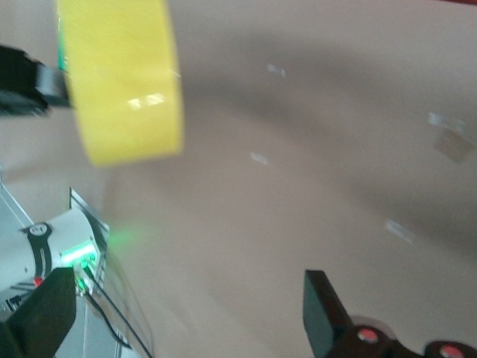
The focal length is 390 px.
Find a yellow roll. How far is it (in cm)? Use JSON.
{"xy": [117, 35], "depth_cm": 24.7}
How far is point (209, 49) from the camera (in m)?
0.588
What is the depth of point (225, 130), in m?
0.592
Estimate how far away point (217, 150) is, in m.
0.609
